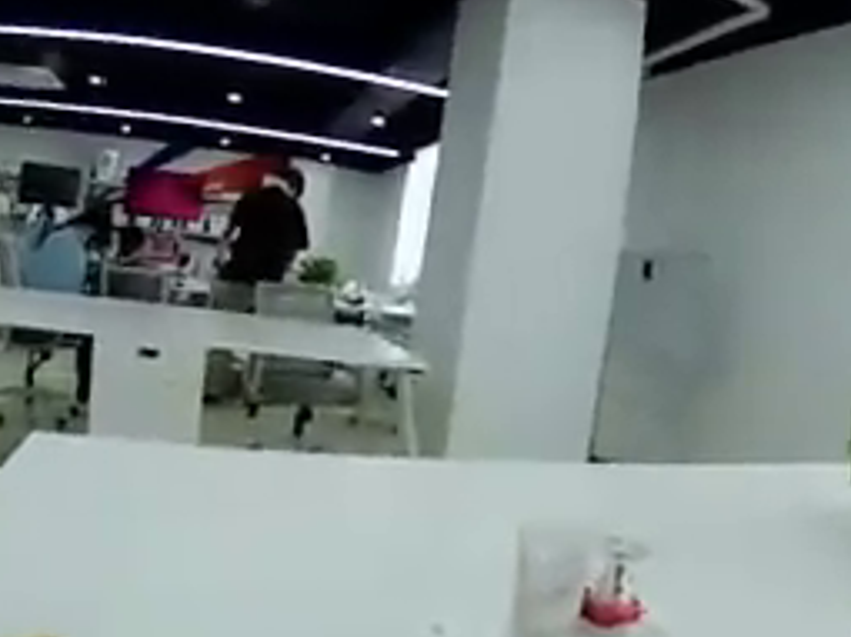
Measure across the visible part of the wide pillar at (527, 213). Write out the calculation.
Real size ≈ 87.2 cm
Edge pixels: (431, 200), (623, 227)
Size in pixels = √((623 − 431)² + (227 − 200)²) = 194 px
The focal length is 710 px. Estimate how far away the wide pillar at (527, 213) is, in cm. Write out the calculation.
Distance = focal length × real size / size in pixels = 710 × 87.2 / 194 = 319.1 cm
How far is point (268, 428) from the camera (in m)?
3.40
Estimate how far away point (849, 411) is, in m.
2.52
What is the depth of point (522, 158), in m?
2.87
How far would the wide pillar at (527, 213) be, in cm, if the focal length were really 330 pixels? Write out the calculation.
Distance = focal length × real size / size in pixels = 330 × 87.2 / 194 = 148.3 cm
